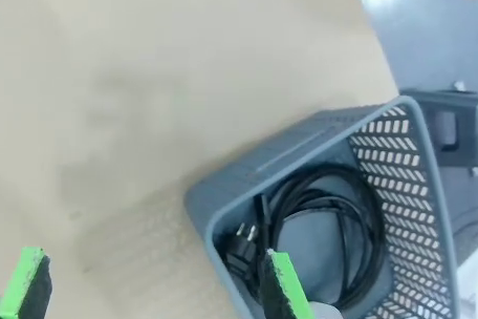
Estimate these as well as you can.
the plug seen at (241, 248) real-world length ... 5.4 centimeters
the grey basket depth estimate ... 35.7 centimeters
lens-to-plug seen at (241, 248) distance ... 36.6 centimeters
